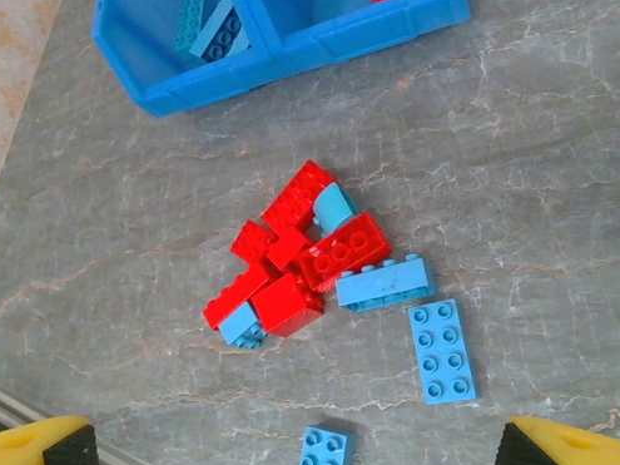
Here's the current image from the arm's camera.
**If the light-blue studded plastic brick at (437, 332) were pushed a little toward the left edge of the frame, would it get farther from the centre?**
no

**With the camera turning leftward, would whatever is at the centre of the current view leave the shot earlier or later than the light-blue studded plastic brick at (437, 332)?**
later

